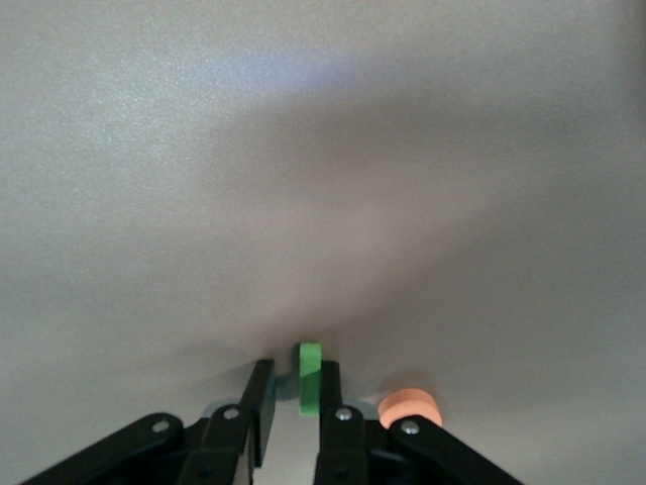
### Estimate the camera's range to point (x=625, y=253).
approximately 14.0 cm

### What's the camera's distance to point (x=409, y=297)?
approximately 14.7 cm

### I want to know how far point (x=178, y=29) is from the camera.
approximately 12.0 cm

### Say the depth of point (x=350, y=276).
approximately 14.5 cm

